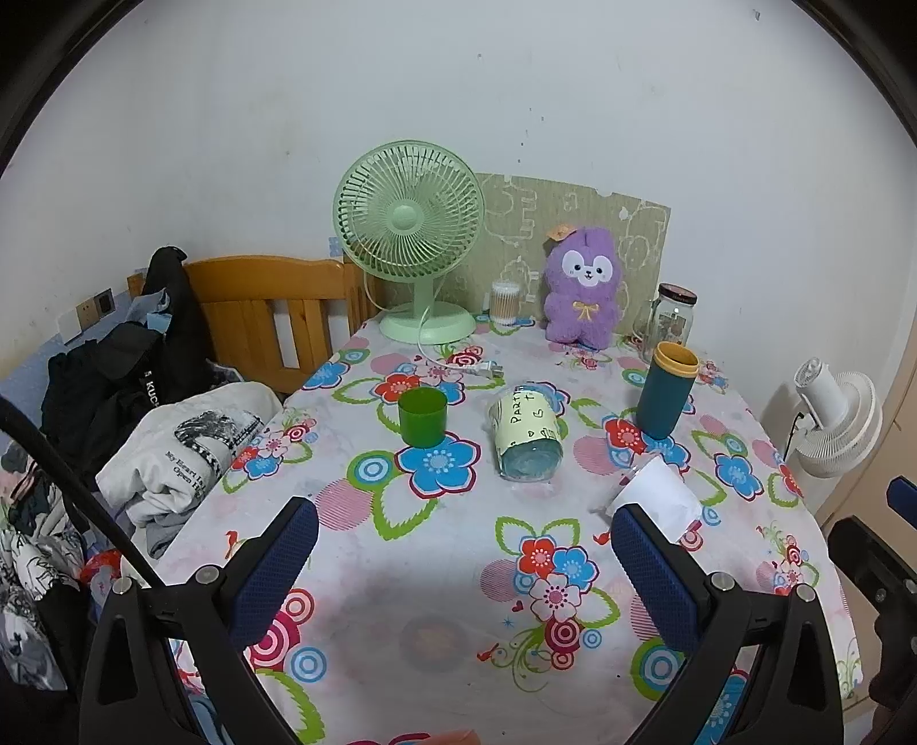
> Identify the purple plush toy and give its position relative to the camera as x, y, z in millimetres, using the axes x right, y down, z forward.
(213, -230, 556)
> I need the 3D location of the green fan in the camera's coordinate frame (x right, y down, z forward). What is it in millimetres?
(-71, -262, 419)
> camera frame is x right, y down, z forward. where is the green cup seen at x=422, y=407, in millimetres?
(-43, 7, 382)
